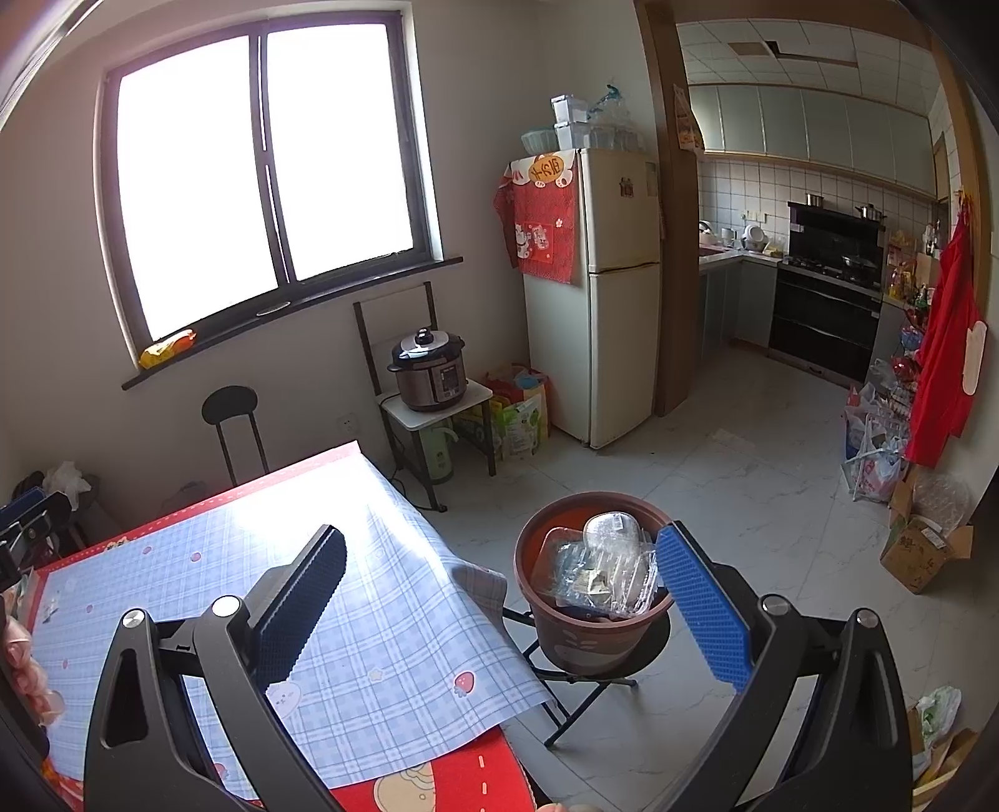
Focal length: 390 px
Q: How wide must the gripper open to fit around the pressure cooker? Answer in a sentence.
A: It's about 0.27 m across.
Q: What is the distance between the brown round bin @ [587, 636] and the pressure cooker @ [429, 367], measured point to point? Answer in a sentence.
A: They're about 1.10 m apart.
Q: What's nearer the camera in this picture, the fridge or the brown round bin? Tell me briefly.
A: The brown round bin, by the look of it.
